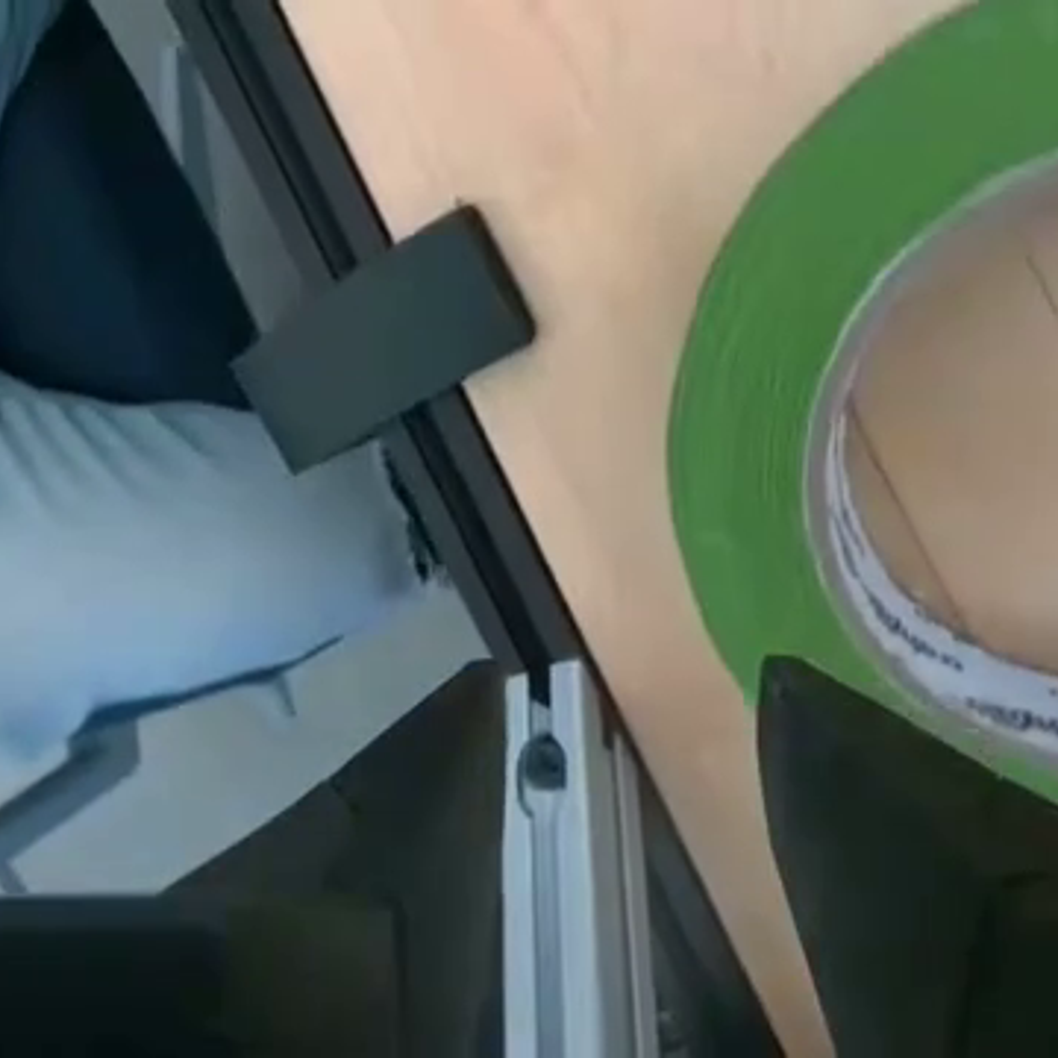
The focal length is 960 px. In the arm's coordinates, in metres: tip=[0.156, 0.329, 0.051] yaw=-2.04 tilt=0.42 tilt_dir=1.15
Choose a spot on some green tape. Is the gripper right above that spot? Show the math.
Green tape: pixel (1030, 74)
Going straight down, the gripper lands at: (721, 581)
Offset right in the image ≈ 0.030 m
Offset up in the image ≈ 0.066 m
Image right, in the arm's axes = (cos(yaw), sin(yaw)) = (cos(-2.04), sin(-2.04)) = (-0.452, -0.892)
Image up, in the arm's axes = (-sin(yaw), cos(yaw)) = (0.892, -0.452)
Move = offset right * image right + offset up * image up = 0.030 * (-0.452, -0.892) + 0.066 * (0.892, -0.452) = (0.045, -0.057) m
New position = tip + move = (0.156, 0.329) + (0.045, -0.057) = (0.201, 0.272) m
Distance to move = sqrt(0.045^2 + (-0.057)^2) = 0.073 m
Lined up (within 0.02 m)? 0.073 >= 0.02, so no
